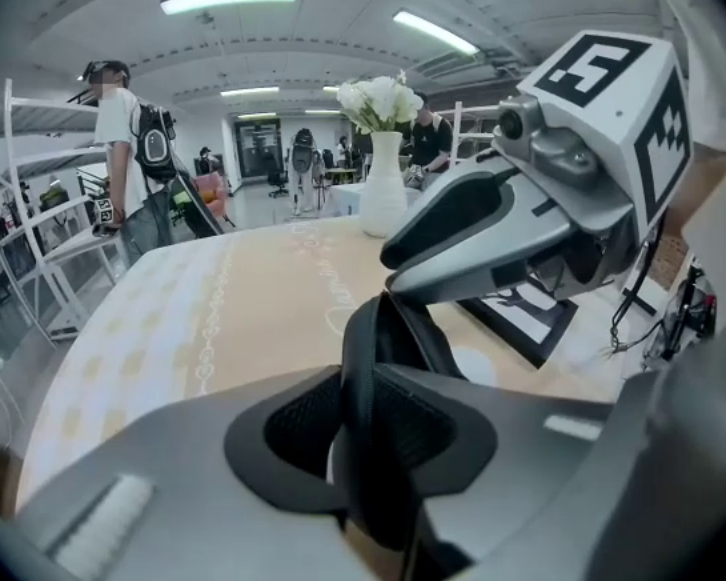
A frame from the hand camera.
From this vantage point, how far off is the case at (365, 384)?
Around 10.7 centimeters.

How far is point (319, 112) from where the picture was taken?
I'd estimate 376.6 centimeters.

What depth would a depth sensor at the camera report for point (219, 181)?
235.8 centimeters.

In this picture, how far from the camera is point (412, 265)?
Somewhere near 11.5 centimeters.

Which has the larger depth value, point (381, 380) or point (502, 299)?
The farther one is point (502, 299).

Figure out whether point (530, 341) or point (284, 187) is nearer the camera.
Point (530, 341) is closest.

How far off is the case at (365, 384) from point (219, 181)?
The distance is about 355.6 centimeters.

